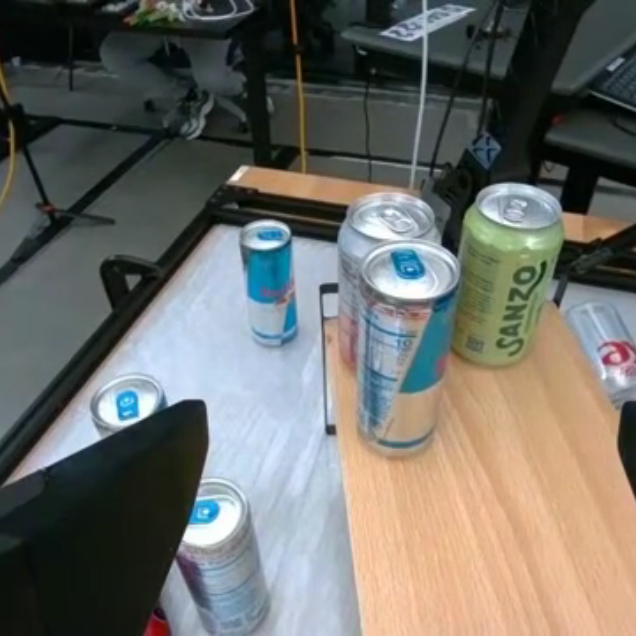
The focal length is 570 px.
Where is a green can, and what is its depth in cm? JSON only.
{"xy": [514, 219], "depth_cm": 35.9}
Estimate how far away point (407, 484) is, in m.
0.35
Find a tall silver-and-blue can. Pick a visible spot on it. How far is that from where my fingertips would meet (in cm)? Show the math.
Where the fingertips would meet: pixel (409, 423), depth ~ 11.0 cm
Tall silver-and-blue can: pixel (267, 237), depth ~ 57.5 cm
Forward = object depth - fingertip depth = 57.5 - 11.0 = 46.5 cm
Right of the fingertips ~ -9.9 cm
Down from the fingertips ~ -10.5 cm
Straight-line distance = sqrt(forward**2 + right**2 + down**2) = sqrt(46.5**2 + (-9.9)**2 + (-10.5)**2) = 48.7 cm
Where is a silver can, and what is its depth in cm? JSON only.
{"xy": [129, 398], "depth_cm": 41.8}
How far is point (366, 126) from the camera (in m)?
2.95
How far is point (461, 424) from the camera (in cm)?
39.0
